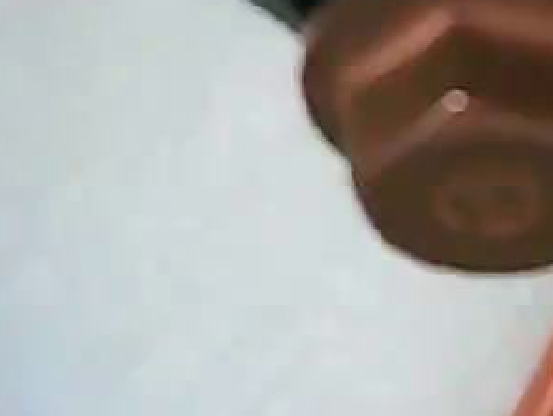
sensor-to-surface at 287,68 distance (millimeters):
240
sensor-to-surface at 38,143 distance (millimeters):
237
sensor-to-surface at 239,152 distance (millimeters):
238
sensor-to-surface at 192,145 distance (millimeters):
238
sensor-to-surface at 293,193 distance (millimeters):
238
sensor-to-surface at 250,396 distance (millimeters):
237
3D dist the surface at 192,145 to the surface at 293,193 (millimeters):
31
